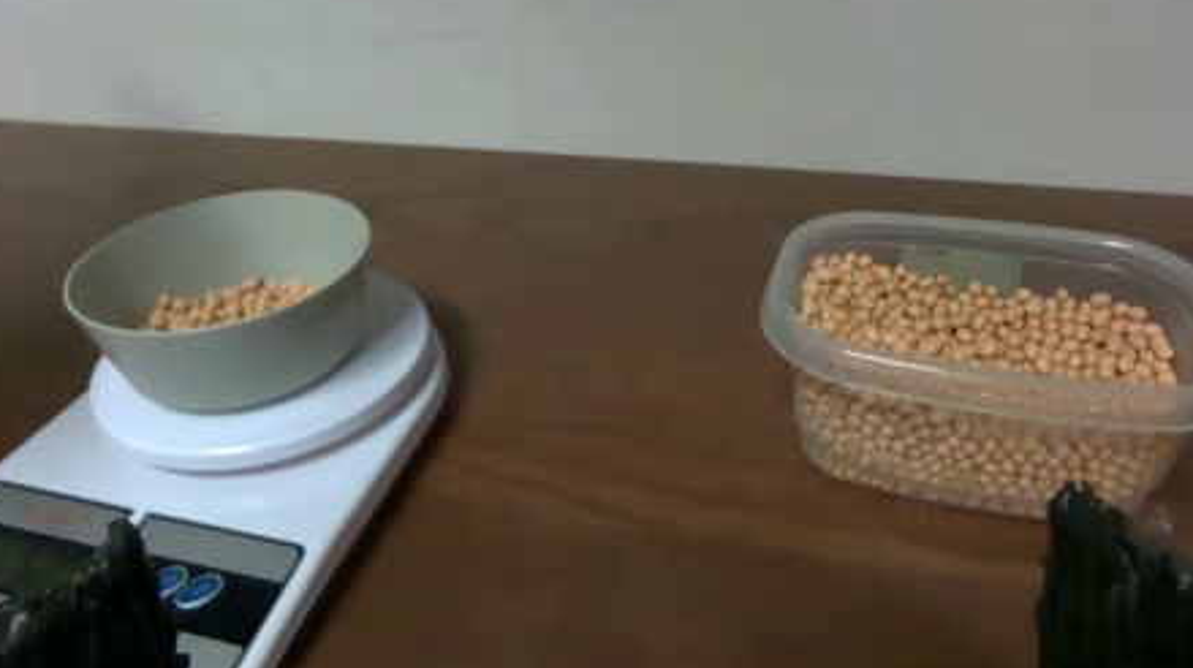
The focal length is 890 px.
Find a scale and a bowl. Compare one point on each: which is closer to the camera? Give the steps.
Scale: at (248, 487), depth: about 32.9 cm
Bowl: at (259, 232), depth: about 40.9 cm
Compare the depths: 32.9 < 40.9
Closer to the camera: scale
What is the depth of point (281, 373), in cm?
33.6
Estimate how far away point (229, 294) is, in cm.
40.0
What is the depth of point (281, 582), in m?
0.293
